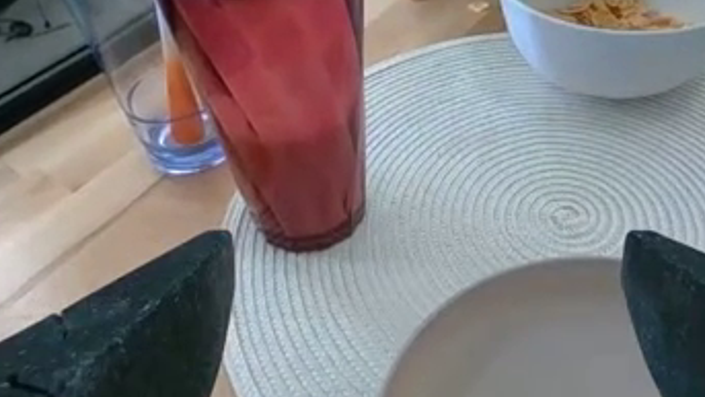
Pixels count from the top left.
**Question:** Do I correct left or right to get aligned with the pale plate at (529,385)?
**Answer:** right

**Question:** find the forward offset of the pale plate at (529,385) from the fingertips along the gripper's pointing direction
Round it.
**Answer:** 13 cm

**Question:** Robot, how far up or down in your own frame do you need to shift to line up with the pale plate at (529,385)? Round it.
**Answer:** down 13 cm

